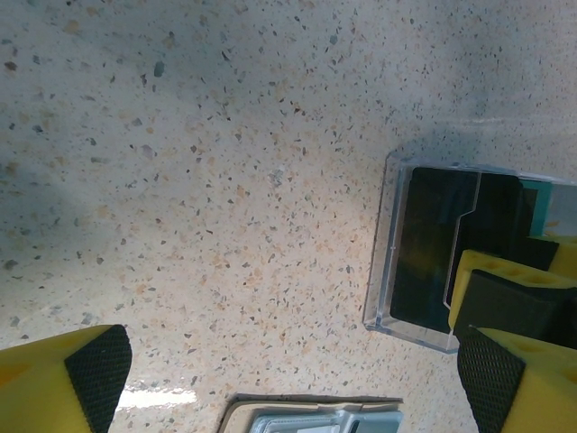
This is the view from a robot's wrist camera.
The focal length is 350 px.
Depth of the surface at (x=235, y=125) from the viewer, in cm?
14.2 centimetres.
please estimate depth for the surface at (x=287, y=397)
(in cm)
18.6 centimetres.
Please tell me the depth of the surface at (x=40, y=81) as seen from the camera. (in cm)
10.2 centimetres.
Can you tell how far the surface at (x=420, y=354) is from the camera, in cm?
26.4 centimetres.
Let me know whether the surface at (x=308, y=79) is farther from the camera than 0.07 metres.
Yes.
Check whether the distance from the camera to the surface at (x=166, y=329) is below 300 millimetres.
Yes.
